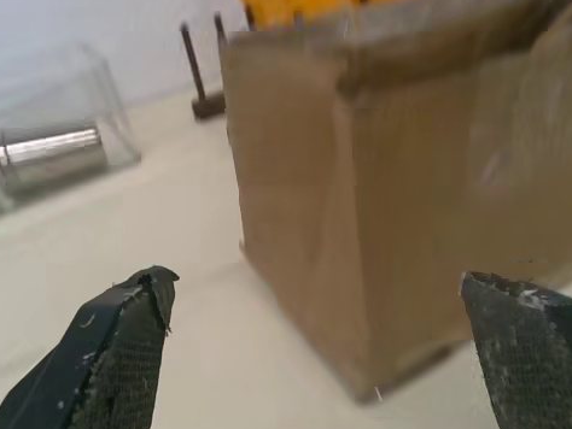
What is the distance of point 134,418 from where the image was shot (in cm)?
7.5

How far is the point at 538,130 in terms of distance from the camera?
0.179 m

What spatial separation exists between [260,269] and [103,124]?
0.265 m

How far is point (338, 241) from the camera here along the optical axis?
0.562ft

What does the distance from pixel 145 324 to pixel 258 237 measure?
164 millimetres

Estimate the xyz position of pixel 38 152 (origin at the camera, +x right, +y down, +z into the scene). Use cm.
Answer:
(-21.4, -5.4, 41.0)

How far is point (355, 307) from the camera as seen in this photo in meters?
0.177

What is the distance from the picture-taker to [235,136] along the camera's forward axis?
0.233 m

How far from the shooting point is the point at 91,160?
0.434 meters

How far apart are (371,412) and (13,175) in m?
0.363

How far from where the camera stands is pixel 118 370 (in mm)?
69

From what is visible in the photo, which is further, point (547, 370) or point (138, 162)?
point (138, 162)

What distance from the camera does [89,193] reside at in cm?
42.0

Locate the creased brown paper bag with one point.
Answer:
(424, 183)

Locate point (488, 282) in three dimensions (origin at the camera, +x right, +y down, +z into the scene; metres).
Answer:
(0.038, 0.013, 0.091)

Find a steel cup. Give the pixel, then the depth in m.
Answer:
[44, 157], 0.413 m

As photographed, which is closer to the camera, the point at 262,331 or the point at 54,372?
the point at 54,372

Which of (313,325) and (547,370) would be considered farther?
(313,325)

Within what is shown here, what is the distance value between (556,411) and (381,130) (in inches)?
3.77
